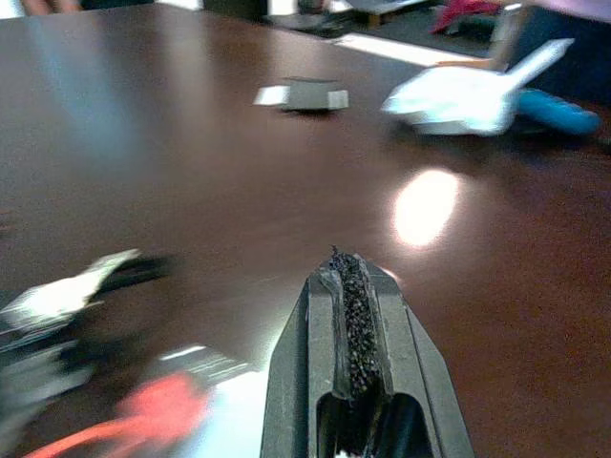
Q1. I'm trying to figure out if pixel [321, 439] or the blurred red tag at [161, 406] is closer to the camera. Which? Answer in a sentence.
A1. Looking at pixel [321, 439] and the blurred red tag at [161, 406], the camera sits closer to pixel [321, 439].

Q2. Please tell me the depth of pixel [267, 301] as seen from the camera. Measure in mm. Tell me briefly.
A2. The depth of pixel [267, 301] is 214 millimetres.

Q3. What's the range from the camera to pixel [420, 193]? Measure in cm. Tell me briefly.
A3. The camera is separated from pixel [420, 193] by 31.0 centimetres.

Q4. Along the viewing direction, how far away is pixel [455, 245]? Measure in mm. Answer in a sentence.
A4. Relative to the camera, pixel [455, 245] sits at a depth of 261 millimetres.

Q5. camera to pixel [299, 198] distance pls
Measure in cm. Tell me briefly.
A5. Measured from the camera, pixel [299, 198] is 29.3 centimetres away.

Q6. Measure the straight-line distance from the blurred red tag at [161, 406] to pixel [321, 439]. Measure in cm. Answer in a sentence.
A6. The segment joining the blurred red tag at [161, 406] and pixel [321, 439] has a length of 12.5 centimetres.

